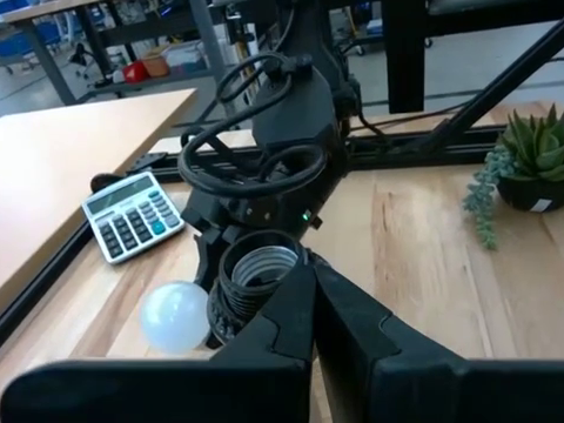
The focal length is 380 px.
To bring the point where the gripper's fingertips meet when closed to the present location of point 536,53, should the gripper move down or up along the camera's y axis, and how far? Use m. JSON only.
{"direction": "up", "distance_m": 0.208}

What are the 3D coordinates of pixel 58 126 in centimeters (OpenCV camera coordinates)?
(-65.7, -25.0, 110.3)

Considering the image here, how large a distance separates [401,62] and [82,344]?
76.6 centimetres

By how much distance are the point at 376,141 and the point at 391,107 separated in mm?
296

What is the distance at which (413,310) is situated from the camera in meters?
0.37

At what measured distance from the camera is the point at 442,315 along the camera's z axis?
363mm

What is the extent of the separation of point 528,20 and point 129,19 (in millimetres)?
3044

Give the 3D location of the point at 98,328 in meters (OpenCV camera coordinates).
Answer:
(-0.214, 0.136, 0.436)

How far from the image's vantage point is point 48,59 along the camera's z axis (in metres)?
2.64

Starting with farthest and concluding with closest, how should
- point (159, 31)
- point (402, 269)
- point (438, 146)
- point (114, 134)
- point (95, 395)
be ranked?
1. point (159, 31)
2. point (114, 134)
3. point (438, 146)
4. point (402, 269)
5. point (95, 395)

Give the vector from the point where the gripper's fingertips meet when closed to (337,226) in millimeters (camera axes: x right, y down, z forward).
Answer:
(63, -1, 388)

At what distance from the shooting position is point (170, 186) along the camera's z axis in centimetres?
67.6

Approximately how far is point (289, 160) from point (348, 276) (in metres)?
0.20

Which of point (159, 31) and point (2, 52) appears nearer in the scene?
point (159, 31)

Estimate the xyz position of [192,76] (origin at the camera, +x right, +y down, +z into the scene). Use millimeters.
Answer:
(-640, -955, 2695)

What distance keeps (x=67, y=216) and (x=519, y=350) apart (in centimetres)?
67.2

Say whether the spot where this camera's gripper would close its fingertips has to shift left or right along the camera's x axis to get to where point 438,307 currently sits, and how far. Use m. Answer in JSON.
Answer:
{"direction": "right", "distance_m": 0.144}

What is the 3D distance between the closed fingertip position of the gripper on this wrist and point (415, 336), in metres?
0.05

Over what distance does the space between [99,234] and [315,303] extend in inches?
21.59

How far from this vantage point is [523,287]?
0.37 m

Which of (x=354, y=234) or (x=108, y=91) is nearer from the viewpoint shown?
(x=354, y=234)

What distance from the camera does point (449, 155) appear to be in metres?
0.55

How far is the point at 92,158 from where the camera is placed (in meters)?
0.84

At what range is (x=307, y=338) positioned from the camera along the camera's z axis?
0.06m

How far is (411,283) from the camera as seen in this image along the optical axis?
40.1 centimetres

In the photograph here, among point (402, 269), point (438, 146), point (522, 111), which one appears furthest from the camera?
point (522, 111)
